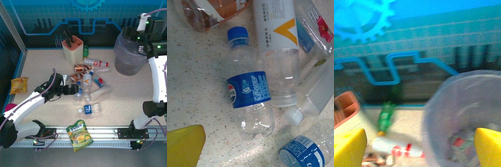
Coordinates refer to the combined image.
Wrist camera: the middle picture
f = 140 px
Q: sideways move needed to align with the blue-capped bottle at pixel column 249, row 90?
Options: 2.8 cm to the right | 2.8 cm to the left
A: 2.8 cm to the left
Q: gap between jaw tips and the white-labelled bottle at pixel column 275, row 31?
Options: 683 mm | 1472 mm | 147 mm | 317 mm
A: 147 mm
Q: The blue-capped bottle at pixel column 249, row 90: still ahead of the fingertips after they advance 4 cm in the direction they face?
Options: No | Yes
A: Yes
